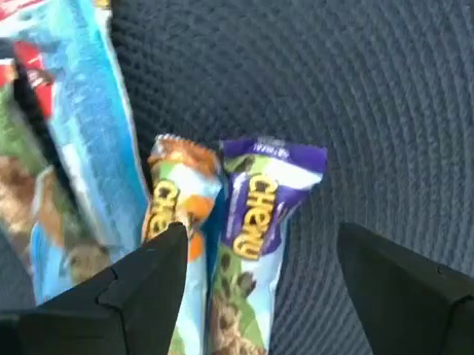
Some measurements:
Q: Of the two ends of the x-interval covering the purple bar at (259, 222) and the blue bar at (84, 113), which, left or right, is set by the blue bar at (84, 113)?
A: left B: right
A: A
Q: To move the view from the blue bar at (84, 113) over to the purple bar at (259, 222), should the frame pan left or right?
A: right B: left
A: A
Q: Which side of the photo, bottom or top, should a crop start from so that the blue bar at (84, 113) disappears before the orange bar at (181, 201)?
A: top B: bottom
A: A
